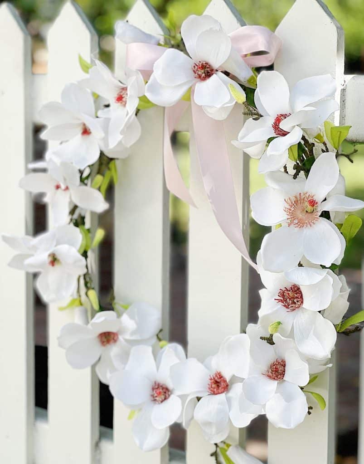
The green leaf at pixel <351, 227> is at a depth of 1066 mm.
The ribbon tail at pixel <218, 177> sits 1145 mm from the camera.
The pink flower center at pixel <302, 210> and the artificial flower at pixel <218, 388> sit about 254 mm from each other.
The white magnolia flower at pixel <199, 69> appears at a camera distance of 1101 mm.
The photo places the pink flower center at pixel <302, 210> at a depth of 1043 mm.
